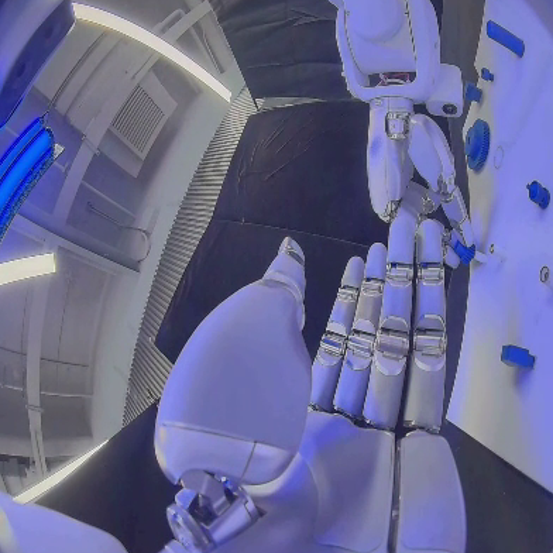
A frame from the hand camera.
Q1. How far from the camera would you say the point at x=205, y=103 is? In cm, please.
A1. 164.8 cm

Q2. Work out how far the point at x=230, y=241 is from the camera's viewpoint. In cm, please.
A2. 104.0 cm

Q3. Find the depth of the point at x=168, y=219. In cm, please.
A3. 149.9 cm

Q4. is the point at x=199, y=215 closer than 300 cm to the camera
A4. yes

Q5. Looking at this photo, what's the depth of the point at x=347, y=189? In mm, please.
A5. 803 mm

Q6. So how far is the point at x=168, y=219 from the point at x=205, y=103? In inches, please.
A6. 41.8 in

